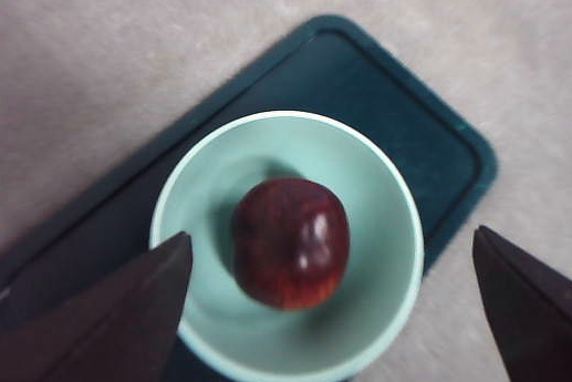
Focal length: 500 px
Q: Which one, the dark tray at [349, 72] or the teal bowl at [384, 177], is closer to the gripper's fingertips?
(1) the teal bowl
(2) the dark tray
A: (1)
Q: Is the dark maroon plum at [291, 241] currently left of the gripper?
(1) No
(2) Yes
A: (2)
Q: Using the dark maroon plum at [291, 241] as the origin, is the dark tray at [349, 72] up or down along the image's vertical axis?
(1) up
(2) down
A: (1)
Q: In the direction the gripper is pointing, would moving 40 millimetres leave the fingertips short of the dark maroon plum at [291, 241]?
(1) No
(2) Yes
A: (2)
